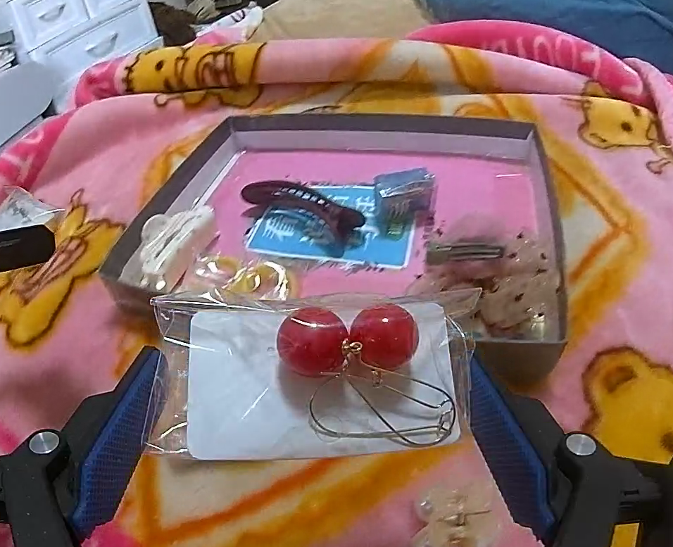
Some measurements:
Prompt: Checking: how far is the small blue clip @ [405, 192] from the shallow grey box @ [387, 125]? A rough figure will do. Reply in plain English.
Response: Roughly 0.11 metres.

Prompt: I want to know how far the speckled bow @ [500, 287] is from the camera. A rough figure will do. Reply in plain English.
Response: 0.22 metres from the camera.

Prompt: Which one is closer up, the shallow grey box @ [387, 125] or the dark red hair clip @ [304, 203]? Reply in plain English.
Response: The dark red hair clip, by the look of it.

